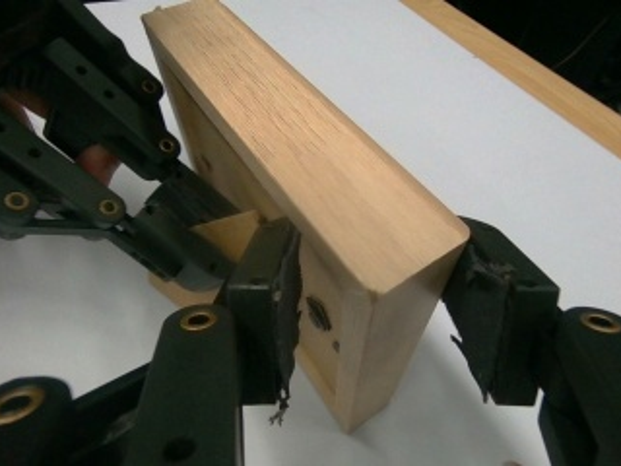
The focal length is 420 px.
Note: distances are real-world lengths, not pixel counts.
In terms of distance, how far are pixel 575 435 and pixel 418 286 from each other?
0.115ft

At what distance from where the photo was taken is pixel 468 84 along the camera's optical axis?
356mm

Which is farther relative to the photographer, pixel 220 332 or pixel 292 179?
pixel 292 179

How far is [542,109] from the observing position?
0.339 metres

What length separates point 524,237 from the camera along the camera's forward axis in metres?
0.247

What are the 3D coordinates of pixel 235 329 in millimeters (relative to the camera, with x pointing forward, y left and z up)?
(72, 12, -16)

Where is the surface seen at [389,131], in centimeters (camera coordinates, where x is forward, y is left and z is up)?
(30.6, -5.8, 7.4)

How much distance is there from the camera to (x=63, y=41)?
136mm

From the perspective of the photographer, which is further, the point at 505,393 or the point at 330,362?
the point at 330,362

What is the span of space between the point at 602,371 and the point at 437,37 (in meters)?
0.423

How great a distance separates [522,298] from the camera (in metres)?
0.068

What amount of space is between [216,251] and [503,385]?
10.3 cm

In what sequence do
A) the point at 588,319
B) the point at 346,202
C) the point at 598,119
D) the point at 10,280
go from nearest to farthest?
1. the point at 588,319
2. the point at 346,202
3. the point at 10,280
4. the point at 598,119

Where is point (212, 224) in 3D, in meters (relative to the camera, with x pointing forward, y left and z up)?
(0.149, 0.034, 0.003)

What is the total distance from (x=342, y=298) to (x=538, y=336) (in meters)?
0.037

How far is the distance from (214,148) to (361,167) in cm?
8.6

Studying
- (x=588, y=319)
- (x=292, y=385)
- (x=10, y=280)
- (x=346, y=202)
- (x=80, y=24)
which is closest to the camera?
(x=588, y=319)

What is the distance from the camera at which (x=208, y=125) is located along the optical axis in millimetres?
155

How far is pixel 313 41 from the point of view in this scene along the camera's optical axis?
38.6 centimetres

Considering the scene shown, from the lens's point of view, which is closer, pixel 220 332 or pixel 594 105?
pixel 220 332

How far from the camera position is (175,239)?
140 mm

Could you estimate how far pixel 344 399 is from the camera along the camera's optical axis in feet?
0.475

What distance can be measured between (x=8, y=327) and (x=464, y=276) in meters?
0.200
